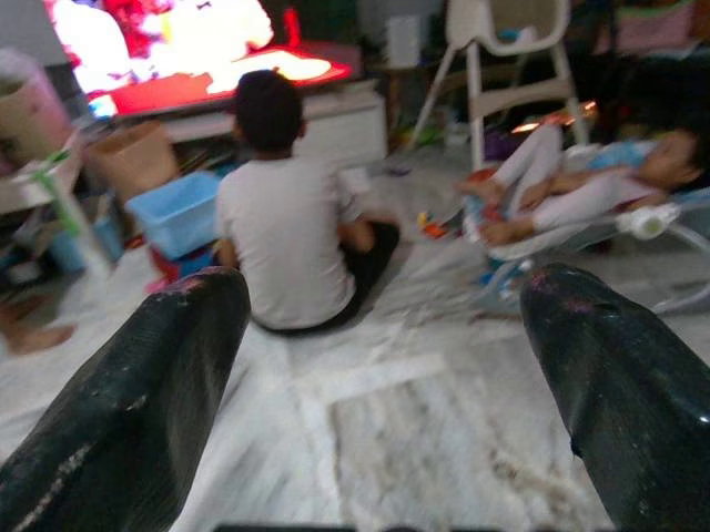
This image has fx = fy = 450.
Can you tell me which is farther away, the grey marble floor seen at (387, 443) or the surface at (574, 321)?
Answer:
grey marble floor seen at (387, 443)
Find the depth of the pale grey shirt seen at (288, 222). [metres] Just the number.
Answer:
1.071
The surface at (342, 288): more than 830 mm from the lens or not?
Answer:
Yes.
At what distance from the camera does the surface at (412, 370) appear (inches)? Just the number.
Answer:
44.0
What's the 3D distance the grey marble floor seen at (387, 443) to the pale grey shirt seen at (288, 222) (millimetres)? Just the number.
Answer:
545
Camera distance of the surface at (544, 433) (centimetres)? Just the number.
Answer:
95.0
